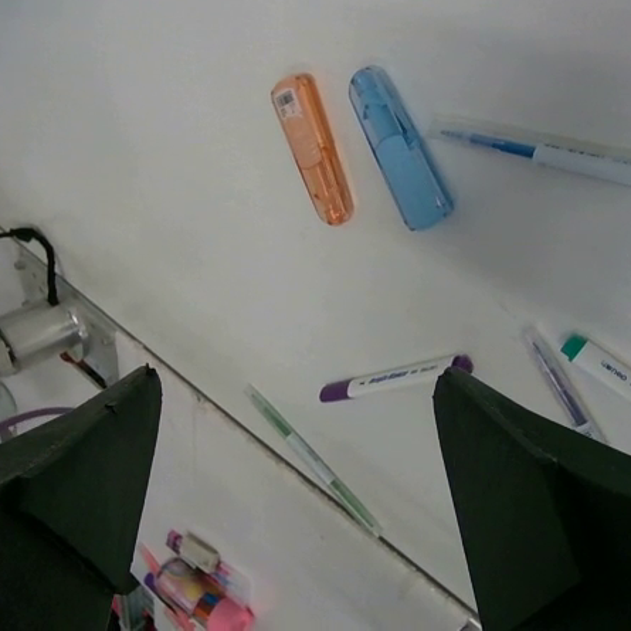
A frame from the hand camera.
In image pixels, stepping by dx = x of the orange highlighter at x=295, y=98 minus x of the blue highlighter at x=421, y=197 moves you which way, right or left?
left

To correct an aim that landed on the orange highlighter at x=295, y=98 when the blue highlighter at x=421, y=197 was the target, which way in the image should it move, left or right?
right

